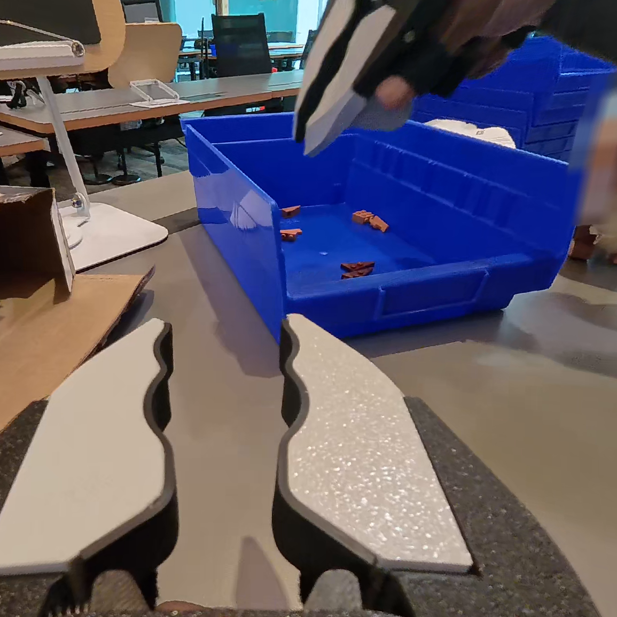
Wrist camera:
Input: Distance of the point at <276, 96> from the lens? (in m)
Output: 2.337
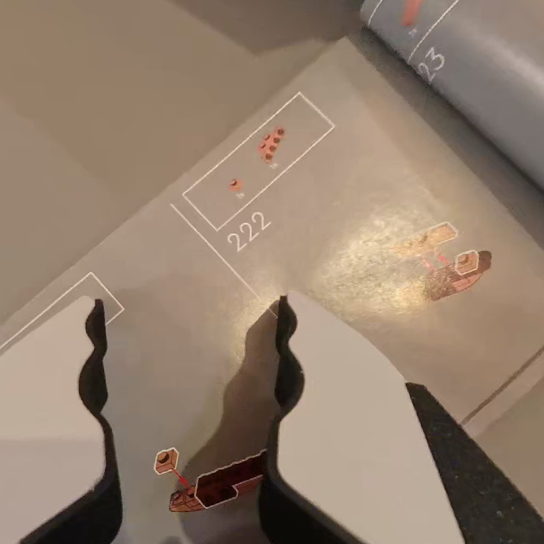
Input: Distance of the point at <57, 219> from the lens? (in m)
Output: 0.148
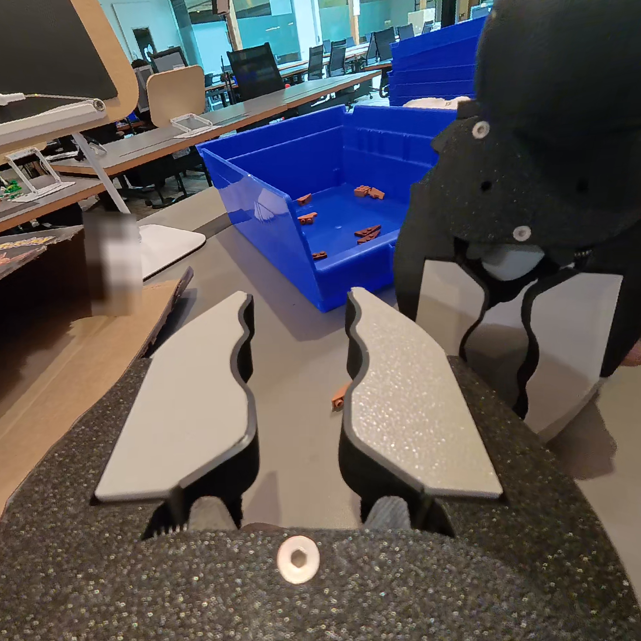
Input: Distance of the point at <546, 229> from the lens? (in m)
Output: 0.136
